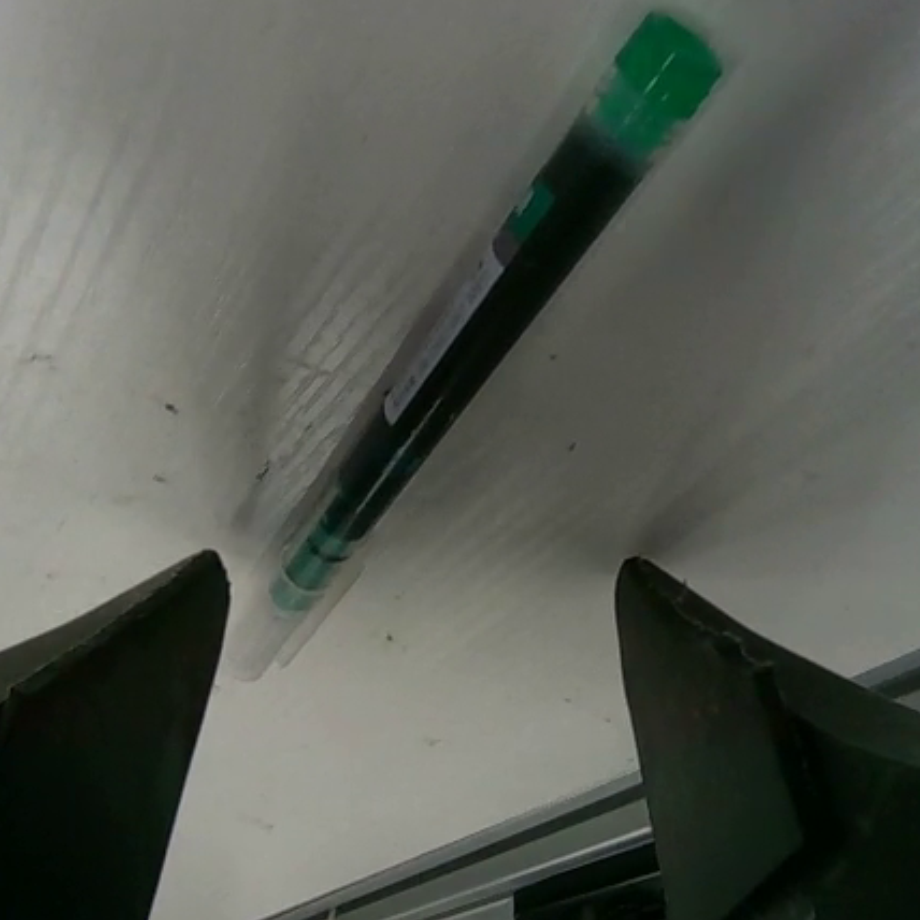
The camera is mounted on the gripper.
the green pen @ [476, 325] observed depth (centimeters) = 11
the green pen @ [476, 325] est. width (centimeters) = 1
